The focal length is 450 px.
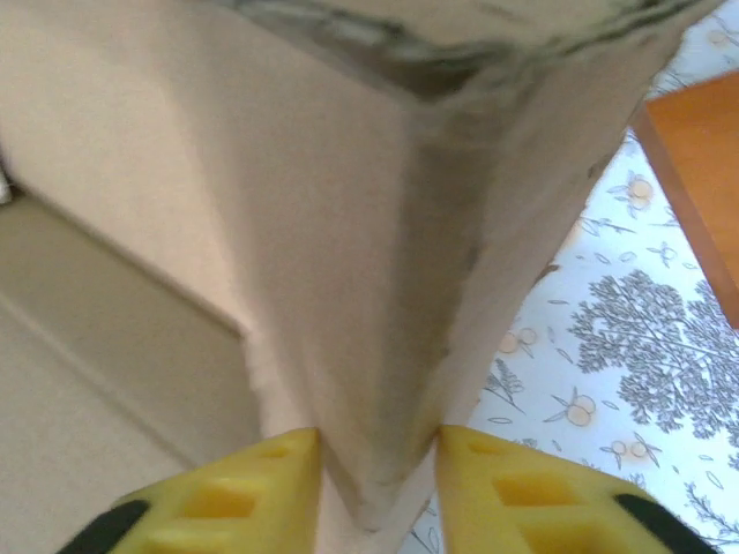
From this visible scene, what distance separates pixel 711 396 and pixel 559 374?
0.069m

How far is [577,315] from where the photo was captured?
22.6 cm

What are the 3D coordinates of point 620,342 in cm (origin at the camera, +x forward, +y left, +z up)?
(22.1, -12.2, -3.2)

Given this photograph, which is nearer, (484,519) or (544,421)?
(484,519)

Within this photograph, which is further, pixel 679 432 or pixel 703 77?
pixel 703 77

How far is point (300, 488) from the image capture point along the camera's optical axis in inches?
2.84

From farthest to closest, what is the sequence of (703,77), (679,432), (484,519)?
(703,77)
(679,432)
(484,519)

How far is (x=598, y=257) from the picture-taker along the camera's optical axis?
9.05 inches

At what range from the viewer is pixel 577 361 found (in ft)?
0.728

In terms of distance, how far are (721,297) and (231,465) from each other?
239 millimetres

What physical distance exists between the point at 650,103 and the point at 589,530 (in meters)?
0.234

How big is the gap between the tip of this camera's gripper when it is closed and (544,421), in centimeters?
15.4

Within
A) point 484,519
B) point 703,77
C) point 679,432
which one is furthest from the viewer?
point 703,77

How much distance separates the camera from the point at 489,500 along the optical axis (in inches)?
2.48

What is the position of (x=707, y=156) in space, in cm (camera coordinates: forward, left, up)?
(21.5, -16.2, 5.8)

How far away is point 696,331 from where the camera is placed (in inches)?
8.53

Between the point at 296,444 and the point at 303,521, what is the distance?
0.50 inches

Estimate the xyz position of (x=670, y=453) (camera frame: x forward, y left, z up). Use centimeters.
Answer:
(20.8, -13.9, -8.2)

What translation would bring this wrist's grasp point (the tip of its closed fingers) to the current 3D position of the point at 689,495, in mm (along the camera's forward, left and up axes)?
(111, -144, -65)

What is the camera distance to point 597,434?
0.214 m

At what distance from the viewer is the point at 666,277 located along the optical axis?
223 millimetres

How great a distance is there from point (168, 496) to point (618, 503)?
6.4 centimetres

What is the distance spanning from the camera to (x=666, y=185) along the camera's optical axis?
227 millimetres

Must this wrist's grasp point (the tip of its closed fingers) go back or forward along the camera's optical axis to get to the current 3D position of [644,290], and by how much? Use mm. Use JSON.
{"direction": "forward", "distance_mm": 131}

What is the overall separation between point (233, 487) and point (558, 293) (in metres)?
0.198

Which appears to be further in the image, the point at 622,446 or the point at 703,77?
the point at 703,77

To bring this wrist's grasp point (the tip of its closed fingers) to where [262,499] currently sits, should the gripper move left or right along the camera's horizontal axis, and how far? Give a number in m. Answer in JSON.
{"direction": "left", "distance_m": 0.017}
